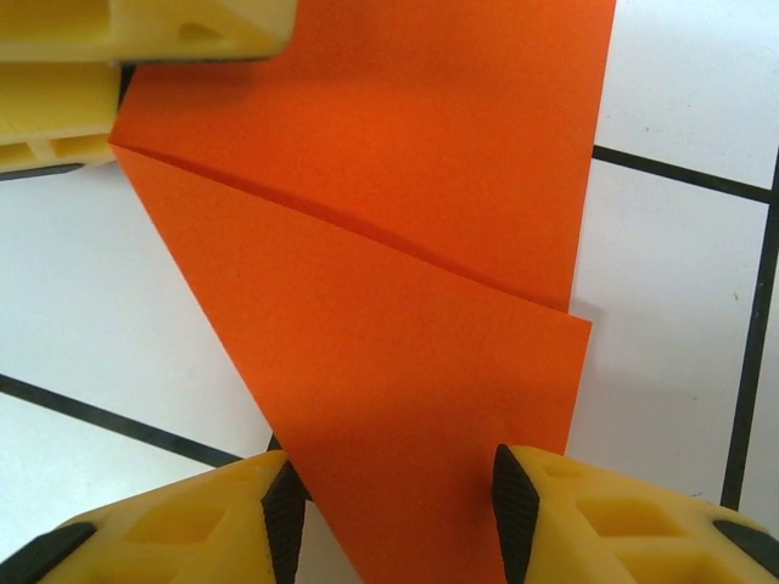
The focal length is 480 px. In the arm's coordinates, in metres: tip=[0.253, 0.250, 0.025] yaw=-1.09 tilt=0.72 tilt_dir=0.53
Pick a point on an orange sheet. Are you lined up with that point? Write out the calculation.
Orange sheet: at (391, 370)
Where the gripper would land if it went straight down: (401, 470)
Gap right in the picture: about -0.001 m
Gap up in the picture: about 0.021 m
Picture right, in the arm's axes = (cos(yaw), sin(yaw)) = (cos(-1.09), sin(-1.09)) = (0.462, -0.887)
Picture up, in the arm's axes = (-sin(yaw), cos(yaw)) = (0.887, 0.462)
Move = gap right * picture right + gap up * picture up = -0.001 * (0.462, -0.887) + 0.021 * (0.887, 0.462) = (0.018, 0.011) m
Target = tip + move = (0.253, 0.250) + (0.018, 0.011) = (0.271, 0.261) m
Distance to move = sqrt(0.018^2 + 0.011^2) = 0.021 m
Lined up (within 0.02 m)? 0.021 >= 0.02, so no
